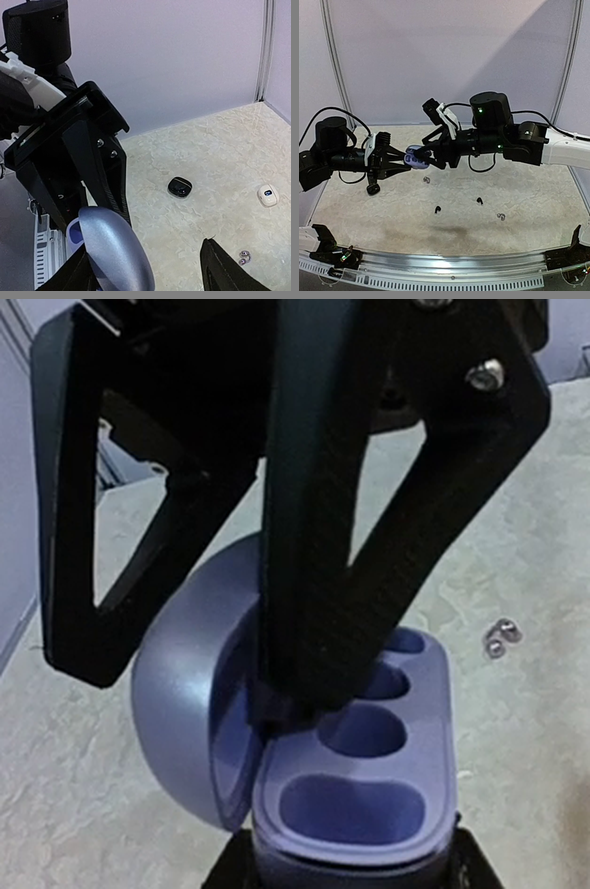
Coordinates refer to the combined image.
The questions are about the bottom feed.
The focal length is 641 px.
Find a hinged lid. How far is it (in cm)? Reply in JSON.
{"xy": [184, 698], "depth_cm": 7.5}
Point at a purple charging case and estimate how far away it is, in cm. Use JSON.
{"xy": [350, 819], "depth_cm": 8.0}
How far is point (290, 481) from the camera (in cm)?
8.3
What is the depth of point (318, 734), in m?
0.089
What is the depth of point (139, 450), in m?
0.148
